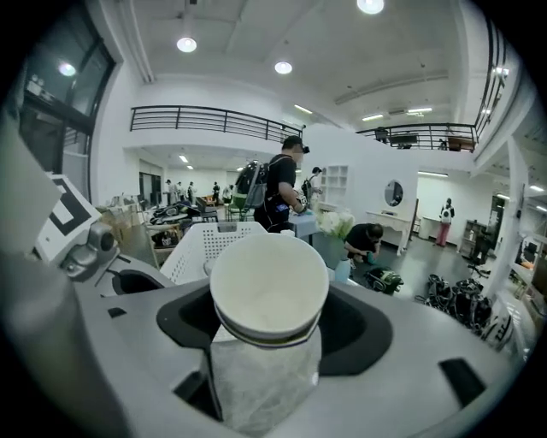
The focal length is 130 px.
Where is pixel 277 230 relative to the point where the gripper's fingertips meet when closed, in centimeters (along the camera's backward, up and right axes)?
(-102.1, -6.2, 3.8)

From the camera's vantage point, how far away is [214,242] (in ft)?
1.592

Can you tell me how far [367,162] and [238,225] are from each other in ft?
11.627

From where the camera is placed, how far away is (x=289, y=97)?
377.6 cm

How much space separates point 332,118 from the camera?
456.9 centimetres

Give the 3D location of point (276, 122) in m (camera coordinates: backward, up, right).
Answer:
(-4.101, 3.458, 0.100)

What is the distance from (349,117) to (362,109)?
2.512ft

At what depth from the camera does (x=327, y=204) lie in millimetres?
3469

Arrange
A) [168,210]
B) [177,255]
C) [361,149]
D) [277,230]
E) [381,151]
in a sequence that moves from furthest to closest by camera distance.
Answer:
[361,149], [381,151], [168,210], [277,230], [177,255]

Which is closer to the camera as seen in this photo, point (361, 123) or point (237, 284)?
point (237, 284)

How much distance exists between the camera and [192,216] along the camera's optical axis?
199.4 cm

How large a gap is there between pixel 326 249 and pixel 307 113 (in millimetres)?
5427

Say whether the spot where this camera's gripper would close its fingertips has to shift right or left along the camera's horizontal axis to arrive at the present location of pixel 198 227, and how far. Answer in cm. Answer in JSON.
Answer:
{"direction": "left", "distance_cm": 28.1}

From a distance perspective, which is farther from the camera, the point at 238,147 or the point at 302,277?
the point at 238,147

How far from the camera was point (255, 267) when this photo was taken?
0.096 m

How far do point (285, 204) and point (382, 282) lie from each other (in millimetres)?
1443

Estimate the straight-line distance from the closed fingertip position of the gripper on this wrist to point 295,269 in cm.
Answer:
3.0

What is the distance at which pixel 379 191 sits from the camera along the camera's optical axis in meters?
2.480

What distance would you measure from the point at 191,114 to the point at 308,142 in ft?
12.961

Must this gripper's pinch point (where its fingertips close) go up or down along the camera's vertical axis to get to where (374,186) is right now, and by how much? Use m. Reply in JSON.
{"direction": "up", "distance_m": 0.776}

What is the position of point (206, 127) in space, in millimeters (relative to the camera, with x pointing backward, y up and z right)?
(-3240, 2789, -2075)

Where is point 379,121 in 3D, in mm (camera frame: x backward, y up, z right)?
(-3205, 3435, 3813)

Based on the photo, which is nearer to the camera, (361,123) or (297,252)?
(297,252)

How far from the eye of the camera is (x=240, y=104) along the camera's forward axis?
339.3 cm

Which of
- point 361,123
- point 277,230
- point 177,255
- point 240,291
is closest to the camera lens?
point 240,291

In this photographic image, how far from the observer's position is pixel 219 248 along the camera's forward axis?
1.625ft

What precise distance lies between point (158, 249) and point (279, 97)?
5657mm
